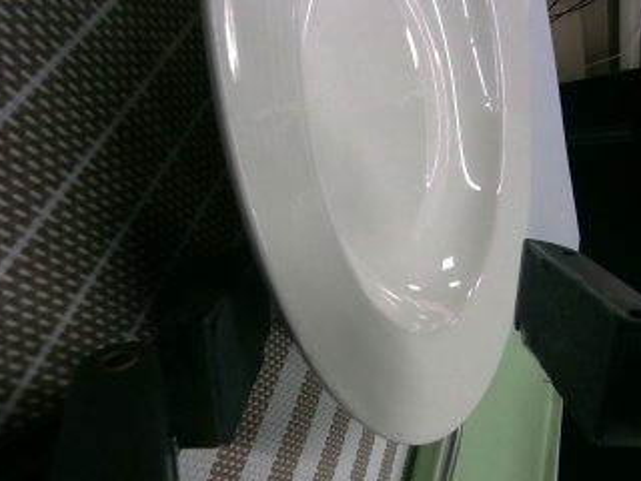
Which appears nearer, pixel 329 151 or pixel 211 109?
pixel 211 109

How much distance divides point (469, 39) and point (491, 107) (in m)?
0.036

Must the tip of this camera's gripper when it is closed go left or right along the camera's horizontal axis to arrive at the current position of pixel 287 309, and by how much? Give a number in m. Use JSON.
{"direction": "left", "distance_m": 0.025}

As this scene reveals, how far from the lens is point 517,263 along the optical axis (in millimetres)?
211

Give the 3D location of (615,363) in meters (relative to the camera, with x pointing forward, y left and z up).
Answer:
(0.067, -0.049, -0.020)

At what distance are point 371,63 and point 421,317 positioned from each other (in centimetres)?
8.9

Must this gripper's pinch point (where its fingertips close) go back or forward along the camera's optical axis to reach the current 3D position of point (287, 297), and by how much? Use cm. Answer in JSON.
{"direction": "back", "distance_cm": 4.0}

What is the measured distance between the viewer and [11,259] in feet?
0.235

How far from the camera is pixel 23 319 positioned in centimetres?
7.3

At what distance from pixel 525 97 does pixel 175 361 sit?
22.3cm

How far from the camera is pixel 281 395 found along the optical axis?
12.5 cm

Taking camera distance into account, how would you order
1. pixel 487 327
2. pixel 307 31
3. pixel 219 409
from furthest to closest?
pixel 487 327
pixel 307 31
pixel 219 409

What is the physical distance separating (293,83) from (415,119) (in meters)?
0.105

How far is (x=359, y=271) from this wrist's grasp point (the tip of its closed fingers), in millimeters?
23

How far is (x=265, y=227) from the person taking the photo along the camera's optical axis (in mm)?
68

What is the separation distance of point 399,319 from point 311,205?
6.8 cm

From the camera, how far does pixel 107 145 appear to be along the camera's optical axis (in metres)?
0.083

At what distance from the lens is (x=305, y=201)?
0.272ft

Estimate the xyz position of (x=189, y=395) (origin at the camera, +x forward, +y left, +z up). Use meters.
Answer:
(0.068, 0.020, -0.023)

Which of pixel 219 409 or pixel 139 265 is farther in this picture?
pixel 139 265

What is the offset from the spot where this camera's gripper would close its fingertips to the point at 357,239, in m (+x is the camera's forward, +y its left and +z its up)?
(0.026, 0.008, 0.008)

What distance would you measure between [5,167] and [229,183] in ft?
0.147

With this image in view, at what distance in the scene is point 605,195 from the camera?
4.458 ft

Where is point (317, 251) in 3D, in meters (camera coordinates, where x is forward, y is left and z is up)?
(0.086, 0.000, -0.002)

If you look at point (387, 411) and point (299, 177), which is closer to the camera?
point (299, 177)

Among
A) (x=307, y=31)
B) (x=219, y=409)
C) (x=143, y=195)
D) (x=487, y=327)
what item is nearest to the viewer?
(x=219, y=409)

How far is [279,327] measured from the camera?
12.4 centimetres
